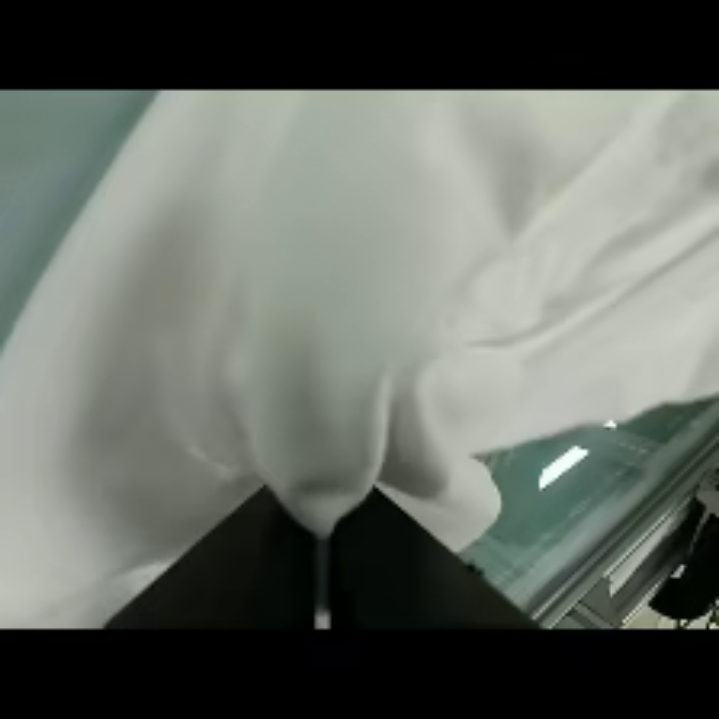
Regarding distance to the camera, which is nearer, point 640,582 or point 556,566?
point 556,566

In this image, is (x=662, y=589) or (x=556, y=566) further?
(x=662, y=589)

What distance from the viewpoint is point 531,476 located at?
0.36 metres

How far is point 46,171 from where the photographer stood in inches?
5.47

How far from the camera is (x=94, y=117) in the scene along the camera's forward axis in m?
0.14

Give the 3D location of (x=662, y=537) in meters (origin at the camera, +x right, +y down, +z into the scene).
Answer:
(0.267, 0.135, 0.627)

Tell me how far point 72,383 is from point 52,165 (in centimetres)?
4.7

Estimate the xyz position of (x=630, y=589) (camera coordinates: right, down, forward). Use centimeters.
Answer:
(24.3, 17.8, 63.2)

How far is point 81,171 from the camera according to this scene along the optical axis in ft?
0.47

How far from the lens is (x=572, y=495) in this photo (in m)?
0.42

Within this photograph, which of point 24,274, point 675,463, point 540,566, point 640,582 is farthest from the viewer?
point 640,582

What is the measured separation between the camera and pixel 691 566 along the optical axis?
67.7cm

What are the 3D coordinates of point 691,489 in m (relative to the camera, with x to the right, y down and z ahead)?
(0.262, 0.086, 0.566)

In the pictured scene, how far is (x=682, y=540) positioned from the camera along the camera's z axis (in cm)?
66.0

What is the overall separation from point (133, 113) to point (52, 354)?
51mm

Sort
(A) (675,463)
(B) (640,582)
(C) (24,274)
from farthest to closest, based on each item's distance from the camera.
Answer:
1. (B) (640,582)
2. (A) (675,463)
3. (C) (24,274)

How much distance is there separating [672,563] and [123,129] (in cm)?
66.0

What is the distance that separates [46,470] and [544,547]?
0.32 m

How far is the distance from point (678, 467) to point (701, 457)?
0.104 feet

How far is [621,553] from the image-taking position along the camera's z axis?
51.5cm

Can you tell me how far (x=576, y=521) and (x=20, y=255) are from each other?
1.232ft

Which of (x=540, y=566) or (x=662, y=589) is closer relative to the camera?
(x=540, y=566)

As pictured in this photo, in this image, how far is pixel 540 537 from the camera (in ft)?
1.36
